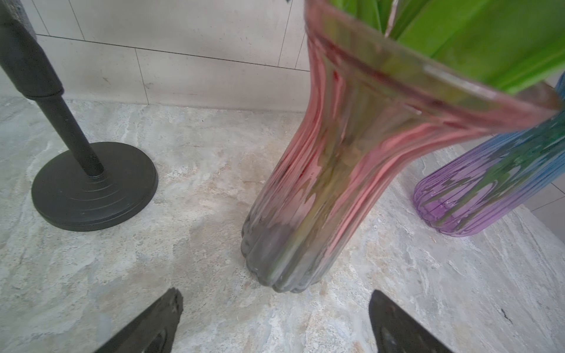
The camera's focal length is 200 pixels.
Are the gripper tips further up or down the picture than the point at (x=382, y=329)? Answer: Up
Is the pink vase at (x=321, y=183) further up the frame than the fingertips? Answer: Yes
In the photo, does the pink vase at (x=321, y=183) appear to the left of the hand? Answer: No
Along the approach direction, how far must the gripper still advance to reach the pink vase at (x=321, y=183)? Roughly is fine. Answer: Approx. 0.04 meters
